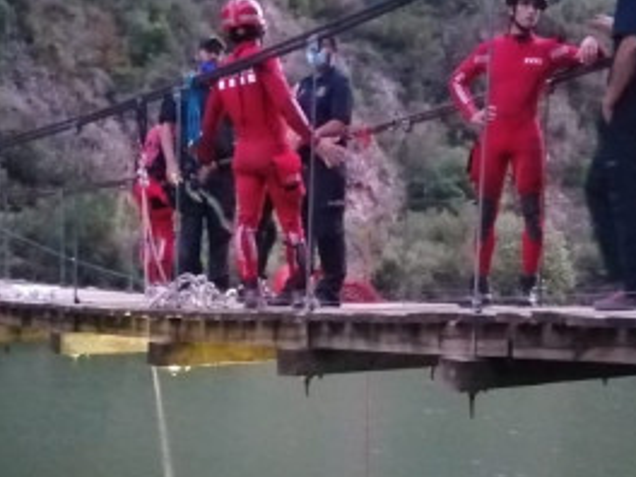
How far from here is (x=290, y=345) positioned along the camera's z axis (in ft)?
18.7

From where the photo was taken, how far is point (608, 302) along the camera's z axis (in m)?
4.91

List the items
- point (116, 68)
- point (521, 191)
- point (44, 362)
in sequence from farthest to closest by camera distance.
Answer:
point (116, 68) → point (44, 362) → point (521, 191)

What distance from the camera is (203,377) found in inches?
860

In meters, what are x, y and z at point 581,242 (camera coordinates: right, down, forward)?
(5.47, 0.08, 30.82)

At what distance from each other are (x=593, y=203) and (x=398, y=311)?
85cm

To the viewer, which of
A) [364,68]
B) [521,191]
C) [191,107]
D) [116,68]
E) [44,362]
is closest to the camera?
[521,191]

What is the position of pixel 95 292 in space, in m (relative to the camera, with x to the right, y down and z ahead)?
(-1.43, 0.35, 9.52)

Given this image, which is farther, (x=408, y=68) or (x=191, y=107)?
(x=408, y=68)

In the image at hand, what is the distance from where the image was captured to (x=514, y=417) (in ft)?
59.4

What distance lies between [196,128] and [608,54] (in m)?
3.12

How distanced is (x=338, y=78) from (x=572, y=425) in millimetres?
11763

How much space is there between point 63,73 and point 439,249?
9.24 m

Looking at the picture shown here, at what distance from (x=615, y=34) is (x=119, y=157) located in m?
24.2

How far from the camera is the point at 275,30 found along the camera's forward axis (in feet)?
116

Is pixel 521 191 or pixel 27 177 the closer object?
pixel 521 191

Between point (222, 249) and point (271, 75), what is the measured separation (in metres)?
1.85

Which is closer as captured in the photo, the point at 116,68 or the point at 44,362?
the point at 44,362

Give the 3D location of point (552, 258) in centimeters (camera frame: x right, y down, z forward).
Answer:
(298, 26, 1887)

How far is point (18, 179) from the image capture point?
26658 millimetres

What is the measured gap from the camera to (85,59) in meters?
29.9

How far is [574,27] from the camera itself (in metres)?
37.3

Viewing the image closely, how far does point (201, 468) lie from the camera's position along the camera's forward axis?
45.7 feet
